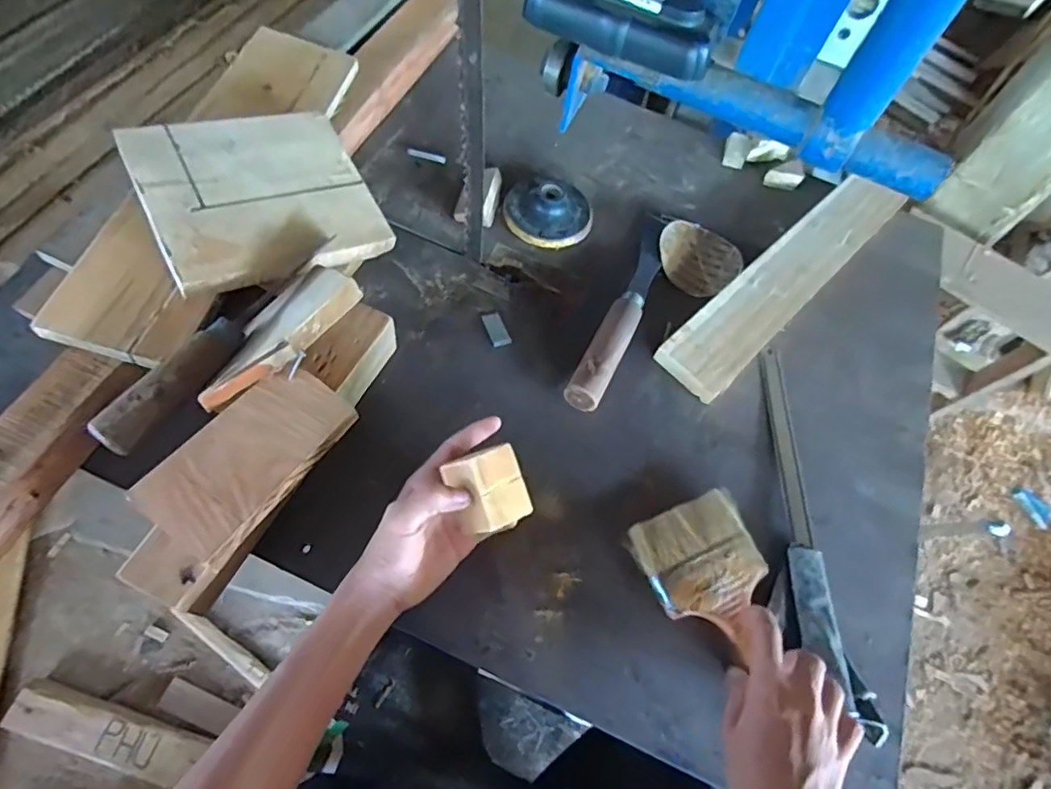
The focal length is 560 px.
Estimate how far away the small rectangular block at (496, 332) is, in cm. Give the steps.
Edge pixels: (487, 312), (504, 346)
Physical size ≈ 3.5 cm
Apparent size = √((504 - 487)² + (346 - 312)²) = 38 px
Distance from the camera = focal length × physical size / apparent size = 560 × 3.5 / 38 = 51.6 cm
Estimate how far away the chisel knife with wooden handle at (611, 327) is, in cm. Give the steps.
Edge pixels: (665, 218), (576, 409)
Physical size ≈ 20.0 cm
Apparent size = √((665 - 576)² + (409 - 218)²) = 211 px
Distance from the camera = focal length × physical size / apparent size = 560 × 20.0 / 211 = 53.1 cm
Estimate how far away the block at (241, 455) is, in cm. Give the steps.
Edge pixels: (315, 376), (167, 536)
Physical size ≈ 14.6 cm
Apparent size = √((315 - 167)² + (536 - 376)²) = 218 px
Distance from the camera = focal length × physical size / apparent size = 560 × 14.6 / 218 = 37.5 cm
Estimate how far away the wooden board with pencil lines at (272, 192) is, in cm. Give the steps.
Edge pixels: (146, 219), (357, 169)
Physical size ≈ 18.6 cm
Apparent size = √((357 - 146)² + (219 - 169)²) = 217 px
Distance from the camera = focal length × physical size / apparent size = 560 × 18.6 / 217 = 48.0 cm
